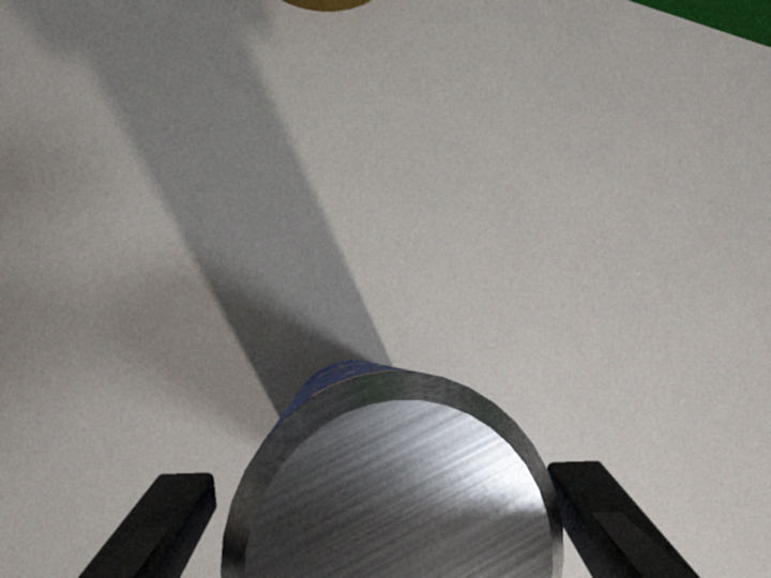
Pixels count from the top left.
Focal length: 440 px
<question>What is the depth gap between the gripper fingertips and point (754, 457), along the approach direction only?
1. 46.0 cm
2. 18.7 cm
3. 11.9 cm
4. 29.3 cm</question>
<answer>3</answer>
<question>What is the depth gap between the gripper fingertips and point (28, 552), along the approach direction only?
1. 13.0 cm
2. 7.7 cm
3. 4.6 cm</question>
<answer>2</answer>
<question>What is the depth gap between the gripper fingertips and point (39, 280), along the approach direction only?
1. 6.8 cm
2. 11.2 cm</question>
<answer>2</answer>
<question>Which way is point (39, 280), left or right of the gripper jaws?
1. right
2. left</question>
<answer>2</answer>
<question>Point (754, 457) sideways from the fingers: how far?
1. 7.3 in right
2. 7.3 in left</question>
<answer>1</answer>
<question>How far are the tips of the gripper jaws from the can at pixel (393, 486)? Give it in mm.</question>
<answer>20 mm</answer>
